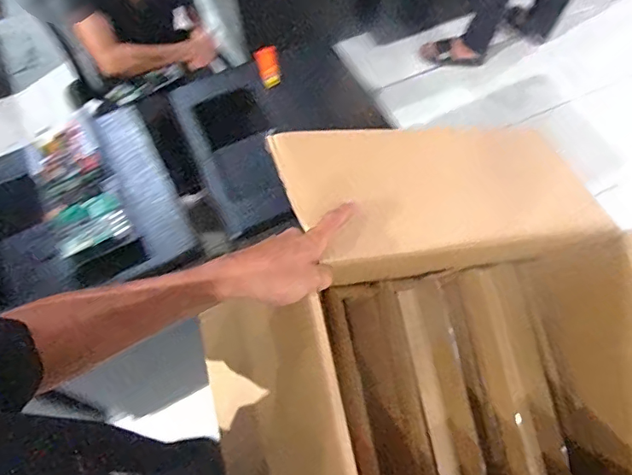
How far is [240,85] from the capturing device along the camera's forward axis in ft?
3.515

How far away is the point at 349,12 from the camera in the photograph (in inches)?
80.97

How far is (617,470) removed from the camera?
0.677 metres

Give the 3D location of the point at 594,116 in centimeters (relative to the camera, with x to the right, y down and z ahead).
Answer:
(103.5, -44.6, 182.2)

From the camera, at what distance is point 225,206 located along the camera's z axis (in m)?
0.945

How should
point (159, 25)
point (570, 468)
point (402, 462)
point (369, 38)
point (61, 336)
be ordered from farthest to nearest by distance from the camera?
point (369, 38) → point (159, 25) → point (570, 468) → point (402, 462) → point (61, 336)

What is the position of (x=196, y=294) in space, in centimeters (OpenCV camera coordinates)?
(-10.0, 4.8, 41.0)

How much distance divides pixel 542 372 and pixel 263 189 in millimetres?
581

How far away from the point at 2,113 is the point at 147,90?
0.845m

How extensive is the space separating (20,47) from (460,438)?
7.134ft

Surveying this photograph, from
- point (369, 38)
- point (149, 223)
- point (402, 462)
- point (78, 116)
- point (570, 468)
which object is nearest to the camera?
point (402, 462)

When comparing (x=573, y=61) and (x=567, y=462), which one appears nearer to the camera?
(x=567, y=462)

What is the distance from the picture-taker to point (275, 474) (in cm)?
49.5

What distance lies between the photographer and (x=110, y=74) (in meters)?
1.441

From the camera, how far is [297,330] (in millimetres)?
469

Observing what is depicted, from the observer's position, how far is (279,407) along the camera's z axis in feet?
1.598

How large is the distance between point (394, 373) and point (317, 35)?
180.3 cm

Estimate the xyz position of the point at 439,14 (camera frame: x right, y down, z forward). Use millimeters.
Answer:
(510, -917, 2041)

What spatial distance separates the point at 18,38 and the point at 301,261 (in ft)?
6.814

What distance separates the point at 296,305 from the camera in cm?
46.6

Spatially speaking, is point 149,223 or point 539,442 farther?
point 149,223

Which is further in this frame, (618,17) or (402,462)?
(618,17)

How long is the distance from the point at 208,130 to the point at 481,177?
0.648 metres
